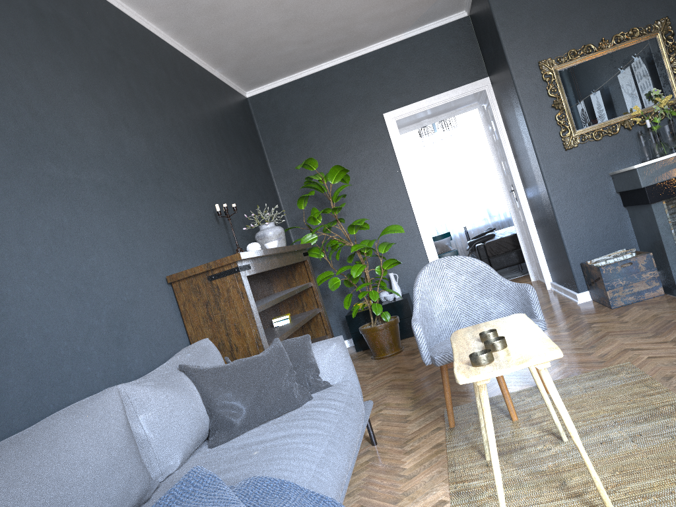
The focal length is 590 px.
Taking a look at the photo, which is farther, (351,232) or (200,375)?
(351,232)

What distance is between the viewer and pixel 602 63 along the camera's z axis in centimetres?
478

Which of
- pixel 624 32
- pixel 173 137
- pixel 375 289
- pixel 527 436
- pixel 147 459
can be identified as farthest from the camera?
pixel 375 289

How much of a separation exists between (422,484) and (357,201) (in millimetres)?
4243

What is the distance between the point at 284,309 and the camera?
16.7ft

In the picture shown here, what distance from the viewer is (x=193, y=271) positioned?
3234 millimetres

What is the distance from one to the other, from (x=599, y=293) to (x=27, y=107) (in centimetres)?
405

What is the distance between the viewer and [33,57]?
8.82 feet

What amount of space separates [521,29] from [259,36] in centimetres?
222

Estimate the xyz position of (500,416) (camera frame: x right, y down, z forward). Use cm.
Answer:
(79, 75, 286)

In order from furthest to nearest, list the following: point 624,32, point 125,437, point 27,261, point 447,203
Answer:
point 447,203, point 624,32, point 27,261, point 125,437

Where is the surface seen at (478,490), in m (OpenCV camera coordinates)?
(0.52, 0.85, 2.18)

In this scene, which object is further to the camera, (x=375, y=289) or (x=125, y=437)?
(x=375, y=289)

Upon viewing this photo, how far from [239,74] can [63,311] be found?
404 centimetres

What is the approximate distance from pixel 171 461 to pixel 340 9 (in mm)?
4144

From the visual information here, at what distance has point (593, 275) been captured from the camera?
4.57 m

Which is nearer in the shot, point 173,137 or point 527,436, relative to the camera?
point 527,436

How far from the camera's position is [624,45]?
15.5 feet

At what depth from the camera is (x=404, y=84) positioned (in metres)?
6.17

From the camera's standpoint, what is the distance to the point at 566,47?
483 centimetres

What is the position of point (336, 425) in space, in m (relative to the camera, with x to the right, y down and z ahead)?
(-0.01, 0.64, 2.30)

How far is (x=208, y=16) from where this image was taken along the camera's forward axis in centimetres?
440

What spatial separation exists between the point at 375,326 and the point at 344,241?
85 centimetres
